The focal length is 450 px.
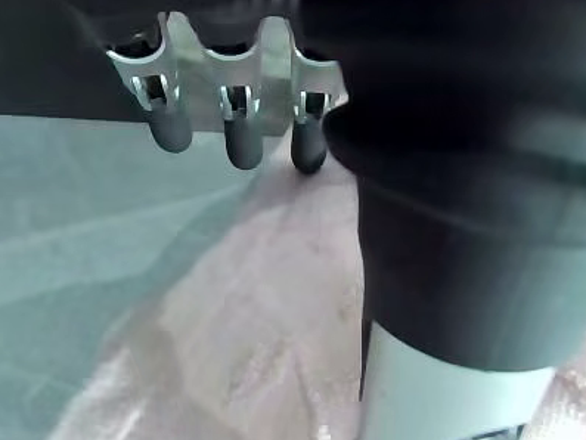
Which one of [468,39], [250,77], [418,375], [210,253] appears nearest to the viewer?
[468,39]

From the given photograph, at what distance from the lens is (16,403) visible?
233mm

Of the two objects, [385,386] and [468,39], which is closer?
[468,39]

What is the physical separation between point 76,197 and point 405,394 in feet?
0.81

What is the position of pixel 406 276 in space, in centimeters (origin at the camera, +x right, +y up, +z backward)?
(1.7, -0.8, -6.5)

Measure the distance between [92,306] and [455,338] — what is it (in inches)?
8.71

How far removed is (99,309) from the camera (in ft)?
0.79

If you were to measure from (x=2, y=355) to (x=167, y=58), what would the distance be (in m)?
0.20

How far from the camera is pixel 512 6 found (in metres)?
0.05

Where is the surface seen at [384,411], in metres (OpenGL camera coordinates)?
(0.017, -0.036, -0.081)

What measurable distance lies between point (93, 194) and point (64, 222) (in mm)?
22

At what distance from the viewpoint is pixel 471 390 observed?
0.07 metres

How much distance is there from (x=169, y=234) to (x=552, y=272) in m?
0.21

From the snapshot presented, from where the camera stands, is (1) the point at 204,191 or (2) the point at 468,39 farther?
(1) the point at 204,191

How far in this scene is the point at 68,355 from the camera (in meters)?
0.23

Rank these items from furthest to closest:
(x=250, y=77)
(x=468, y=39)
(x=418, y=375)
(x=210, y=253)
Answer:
(x=210, y=253), (x=250, y=77), (x=418, y=375), (x=468, y=39)

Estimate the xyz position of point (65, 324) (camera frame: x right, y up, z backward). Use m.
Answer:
(-0.118, -0.054, -0.243)

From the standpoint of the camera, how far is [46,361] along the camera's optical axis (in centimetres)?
23.7

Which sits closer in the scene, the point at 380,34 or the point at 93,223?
the point at 380,34

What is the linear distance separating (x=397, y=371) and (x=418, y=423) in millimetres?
11

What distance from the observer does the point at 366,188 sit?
0.210ft

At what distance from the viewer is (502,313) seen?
60 millimetres

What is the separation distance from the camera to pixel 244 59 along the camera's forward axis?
5.40 inches
